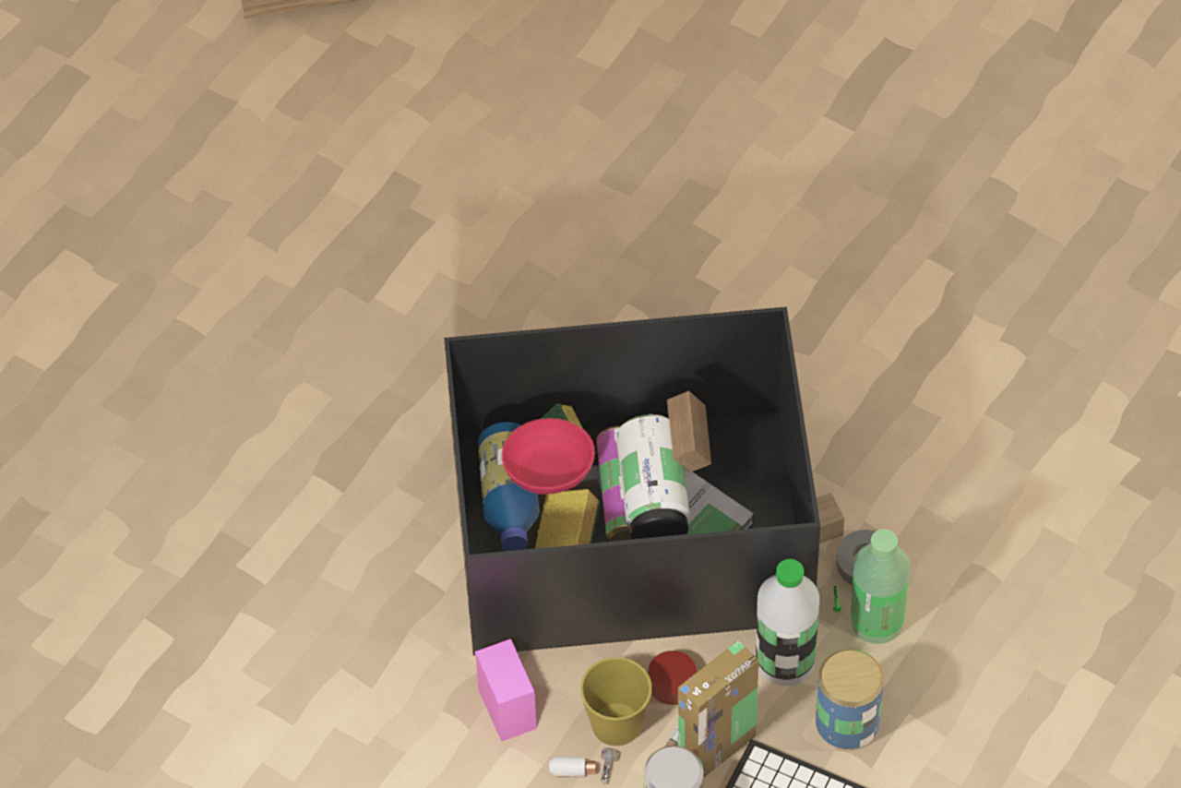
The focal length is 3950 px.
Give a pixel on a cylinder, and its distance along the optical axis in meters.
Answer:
(670, 674), 4.541 meters

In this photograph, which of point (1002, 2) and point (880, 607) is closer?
point (880, 607)

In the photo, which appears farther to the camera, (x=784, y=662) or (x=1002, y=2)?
(x=1002, y=2)

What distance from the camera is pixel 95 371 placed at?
4817 mm

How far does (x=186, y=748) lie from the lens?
4.53 metres

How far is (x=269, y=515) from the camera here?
4.70 metres

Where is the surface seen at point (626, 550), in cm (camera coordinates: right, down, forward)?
(4.0, 17.5, 442.6)

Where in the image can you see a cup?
[615,699]

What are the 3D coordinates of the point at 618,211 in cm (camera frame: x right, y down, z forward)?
(3.5, -22.8, 493.6)

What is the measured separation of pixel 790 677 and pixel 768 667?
0.095ft

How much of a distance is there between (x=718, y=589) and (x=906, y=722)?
0.27 m

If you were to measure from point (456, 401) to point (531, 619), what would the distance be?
302 mm

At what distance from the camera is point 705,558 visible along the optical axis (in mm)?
4459

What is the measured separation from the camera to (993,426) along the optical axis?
4753mm

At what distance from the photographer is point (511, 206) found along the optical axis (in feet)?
16.22

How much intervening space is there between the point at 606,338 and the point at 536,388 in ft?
0.41

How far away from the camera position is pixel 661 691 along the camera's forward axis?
4532 mm

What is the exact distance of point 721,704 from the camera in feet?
14.40
